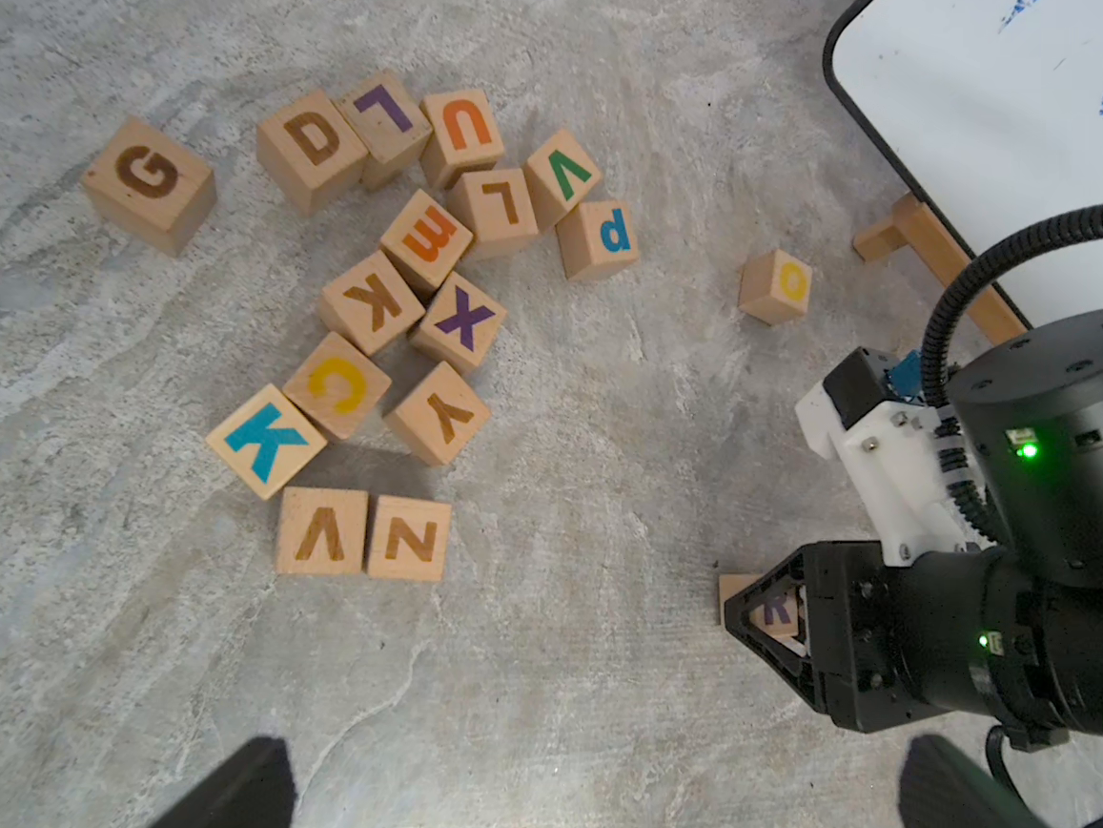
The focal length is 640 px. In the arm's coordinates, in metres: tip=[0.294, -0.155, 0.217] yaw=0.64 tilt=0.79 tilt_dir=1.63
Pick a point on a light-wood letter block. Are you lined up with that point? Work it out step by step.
Light-wood letter block: at (369, 308)
Where the gripper would land if lowered vertically: (370, 600)
Offset right in the image ≈ -0.011 m
Offset up in the image ≈ 0.111 m
Image right, in the arm's axes = (cos(yaw), sin(yaw)) = (cos(0.64), sin(0.64)) = (0.802, 0.597)
Image up, in the arm's axes = (-sin(yaw), cos(yaw)) = (-0.597, 0.802)
Move = offset right × image right + offset up × image up = -0.011 × (0.802, 0.597) + 0.111 × (-0.597, 0.802) = (-0.075, 0.082) m
Goal = tip + move = (0.294, -0.155) + (-0.075, 0.082) = (0.219, -0.073) m
Distance to move = √((-0.075)² + 0.082²) = 0.111 m
Lined up (within 0.02 m)? 0.111 ≥ 0.02, so no
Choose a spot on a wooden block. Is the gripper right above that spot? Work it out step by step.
Wooden block: at (147, 181)
Where the gripper would land if lowered vertically: (370, 600)
Offset right in the image ≈ -0.088 m
Offset up in the image ≈ 0.144 m
Image right, in the arm's axes = (cos(yaw), sin(yaw)) = (cos(0.64), sin(0.64)) = (0.802, 0.597)
Image up, in the arm's axes = (-sin(yaw), cos(yaw)) = (-0.597, 0.802)
Move = offset right × image right + offset up × image up = -0.088 × (0.802, 0.597) + 0.144 × (-0.597, 0.802) = (-0.157, 0.063) m
Goal = tip + move = (0.294, -0.155) + (-0.157, 0.063) = (0.137, -0.092) m
Distance to move = √((-0.157)² + 0.063²) = 0.169 m
Lined up (within 0.02 m)? 0.169 ≥ 0.02, so no
